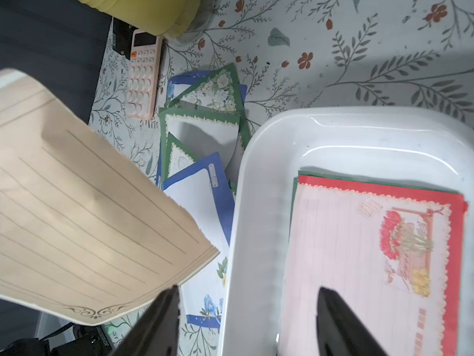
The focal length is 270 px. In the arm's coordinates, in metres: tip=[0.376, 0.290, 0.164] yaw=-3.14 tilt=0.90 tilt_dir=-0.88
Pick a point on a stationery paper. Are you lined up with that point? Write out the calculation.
Stationery paper: pixel (376, 238)
Going straight down, the gripper lands at: (370, 252)
Offset right in the image: about 0.005 m
Offset up in the image: about 0.010 m
Image right, in the arm's axes = (cos(yaw), sin(yaw)) = (cos(-3.14), sin(-3.14)) = (-1.000, -0.002)
Image up, in the arm's axes = (-sin(yaw), cos(yaw)) = (0.002, -1.000)
Move = offset right * image right + offset up * image up = 0.005 * (-1.000, -0.002) + 0.010 * (0.002, -1.000) = (-0.005, -0.010) m
Goal = tip + move = (0.376, 0.290) + (-0.005, -0.010) = (0.371, 0.280) m
Length of the move = sqrt((-0.005)^2 + (-0.010)^2) = 0.011 m
Lined up (within 0.02 m)? 0.011 < 0.02, so yes
